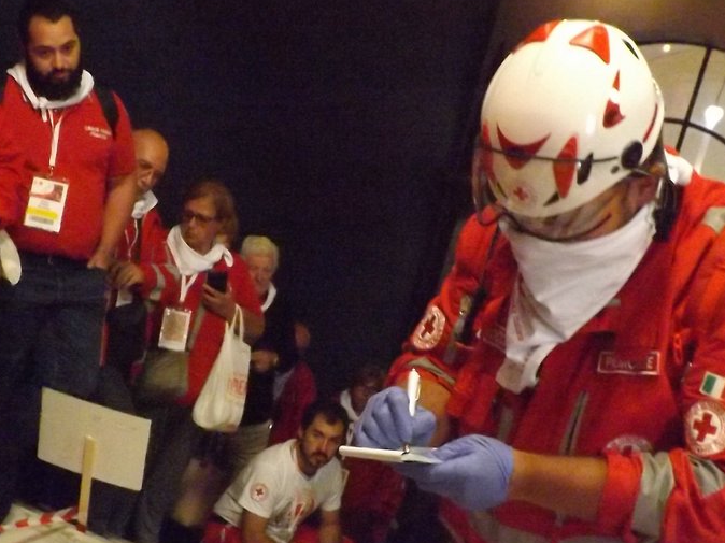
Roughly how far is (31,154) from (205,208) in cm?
65

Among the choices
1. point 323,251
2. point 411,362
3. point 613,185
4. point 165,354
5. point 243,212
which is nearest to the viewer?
point 613,185

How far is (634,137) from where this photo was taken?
1429 mm

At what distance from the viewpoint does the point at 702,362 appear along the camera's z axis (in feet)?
4.74

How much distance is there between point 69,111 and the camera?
315 cm

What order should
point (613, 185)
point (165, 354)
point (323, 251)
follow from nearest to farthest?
point (613, 185) → point (165, 354) → point (323, 251)

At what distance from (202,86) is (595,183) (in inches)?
128

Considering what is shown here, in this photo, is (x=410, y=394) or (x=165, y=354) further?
(x=165, y=354)

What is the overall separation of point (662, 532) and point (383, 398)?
1.29 ft

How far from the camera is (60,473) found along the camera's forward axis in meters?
3.53

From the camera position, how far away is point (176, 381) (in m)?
3.52

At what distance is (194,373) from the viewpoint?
357 centimetres

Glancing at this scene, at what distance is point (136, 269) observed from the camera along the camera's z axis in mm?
3482

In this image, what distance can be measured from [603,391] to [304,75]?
156 inches

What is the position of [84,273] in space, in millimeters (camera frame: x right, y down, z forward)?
(-787, 5, 3246)

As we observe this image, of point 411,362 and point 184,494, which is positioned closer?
point 411,362

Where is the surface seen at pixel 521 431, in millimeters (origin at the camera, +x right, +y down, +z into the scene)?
(215, 222, 1624)

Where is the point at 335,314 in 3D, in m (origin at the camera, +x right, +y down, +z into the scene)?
(-0.16, 0.24, 6.43)

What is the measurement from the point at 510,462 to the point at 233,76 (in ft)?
11.4

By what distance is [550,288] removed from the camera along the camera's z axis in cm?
149

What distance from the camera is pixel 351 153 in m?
6.05

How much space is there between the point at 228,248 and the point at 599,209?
237cm

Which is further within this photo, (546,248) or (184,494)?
(184,494)
